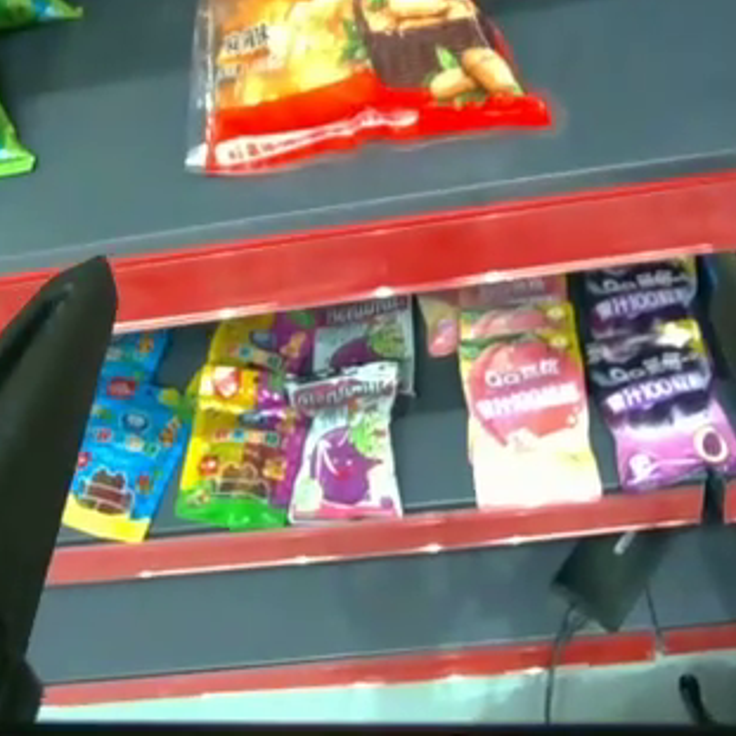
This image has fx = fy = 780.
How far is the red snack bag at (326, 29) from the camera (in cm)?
40.0
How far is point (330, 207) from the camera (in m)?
0.376
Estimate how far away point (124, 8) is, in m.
0.506
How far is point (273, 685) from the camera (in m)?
1.051
